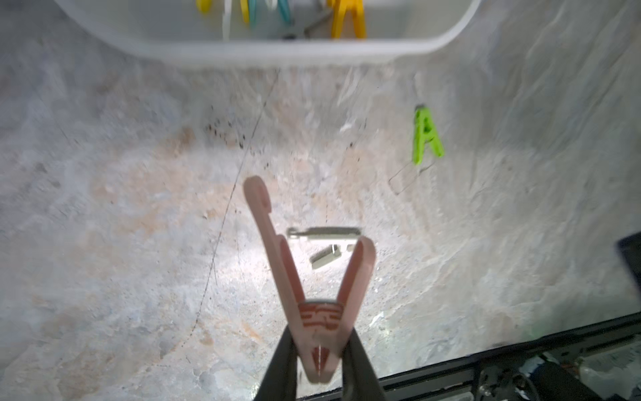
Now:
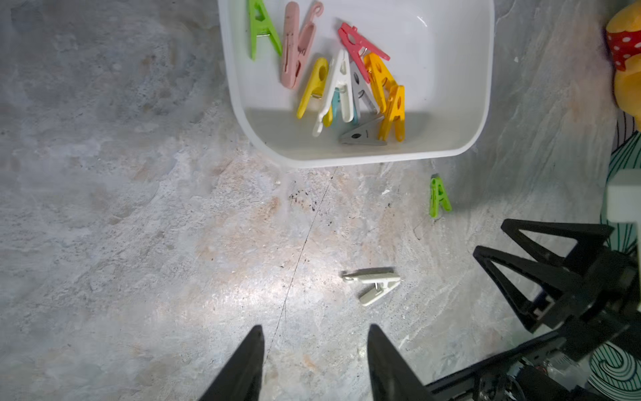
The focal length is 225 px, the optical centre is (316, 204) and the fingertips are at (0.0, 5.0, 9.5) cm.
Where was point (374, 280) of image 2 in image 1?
[328, 240]
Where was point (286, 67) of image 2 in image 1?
out of view
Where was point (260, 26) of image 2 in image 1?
out of view
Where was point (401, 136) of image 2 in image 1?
[360, 34]
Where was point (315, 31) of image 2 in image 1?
out of view
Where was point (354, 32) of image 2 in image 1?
out of view
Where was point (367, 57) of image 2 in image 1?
out of view
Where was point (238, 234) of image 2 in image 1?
[142, 173]
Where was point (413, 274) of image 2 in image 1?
[388, 238]
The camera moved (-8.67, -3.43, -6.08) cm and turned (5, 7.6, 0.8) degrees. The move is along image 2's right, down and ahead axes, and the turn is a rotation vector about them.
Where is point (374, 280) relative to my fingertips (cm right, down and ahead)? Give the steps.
Match in image 1: (328, 240)
Lens distortion: small
Without the rotation = (328, 240) rotated by (-5, -7.6, -0.8) degrees = (299, 261)
Parallax in x = 299 - 374 = -75 px
Pixels from centre = 299 - 316 = -17 px
Depth = (focal length × move right - pixels from centre × move ahead) / parallax = (225 × (-8.67) - (-17) × (-6.08)) / (-75) = (-1950.75 - 103.36) / (-75) = -2054.11 / (-75) = 27.4 cm
Right of the camera ≈ 7.1 cm
Down from the camera ≈ 8.6 cm
Offset = (right, down, depth) - fingertips = (7.1, 8.6, 27.4) - (0.0, 5.0, 9.5) = (7.1, 3.6, 17.9) cm
Would the fingertips close on that exact spot? no
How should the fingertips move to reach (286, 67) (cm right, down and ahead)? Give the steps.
Match in image 1: out of view, so can't triangulate
Estimated depth ≈ 20.7 cm
Right of the camera ≈ -2.8 cm
Down from the camera ≈ -11.9 cm
Offset = (right, down, depth) - fingertips = (-2.8, -11.9, 20.7) - (0.0, 5.0, 9.5) = (-2.8, -16.9, 11.2) cm
Would the fingertips close on that exact spot? no
